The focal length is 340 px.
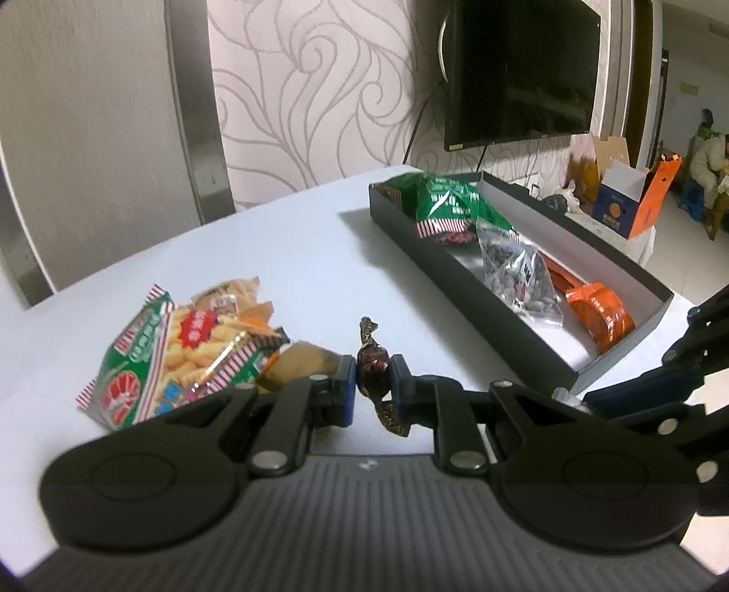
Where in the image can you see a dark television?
(520, 73)

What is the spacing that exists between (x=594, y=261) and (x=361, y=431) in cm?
27.0

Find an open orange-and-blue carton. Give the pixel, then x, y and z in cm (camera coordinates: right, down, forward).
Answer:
(634, 201), at (101.2, -30.6, 97.4)

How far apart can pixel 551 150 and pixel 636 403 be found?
1.244 metres

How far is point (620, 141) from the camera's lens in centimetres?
115.9

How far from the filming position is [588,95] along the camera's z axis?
0.930 metres

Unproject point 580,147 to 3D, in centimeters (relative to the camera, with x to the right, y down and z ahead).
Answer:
(95.8, -60.8, 123.0)

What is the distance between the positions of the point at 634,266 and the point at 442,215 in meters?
0.190

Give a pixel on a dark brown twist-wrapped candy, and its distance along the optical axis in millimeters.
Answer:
(372, 364), 138 millimeters

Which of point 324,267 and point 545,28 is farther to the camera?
point 545,28

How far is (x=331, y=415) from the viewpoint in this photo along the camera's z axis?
3.81 inches

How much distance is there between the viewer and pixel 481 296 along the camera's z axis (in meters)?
0.219

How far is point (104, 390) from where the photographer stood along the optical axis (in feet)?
0.425

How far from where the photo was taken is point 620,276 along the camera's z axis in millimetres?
254

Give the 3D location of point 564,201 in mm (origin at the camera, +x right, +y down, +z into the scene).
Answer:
(784, -321, 1175)

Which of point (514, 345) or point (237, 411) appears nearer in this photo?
point (237, 411)

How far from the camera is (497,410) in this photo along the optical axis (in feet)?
0.274

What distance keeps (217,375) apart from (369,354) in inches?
2.73

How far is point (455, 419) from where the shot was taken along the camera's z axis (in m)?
0.079
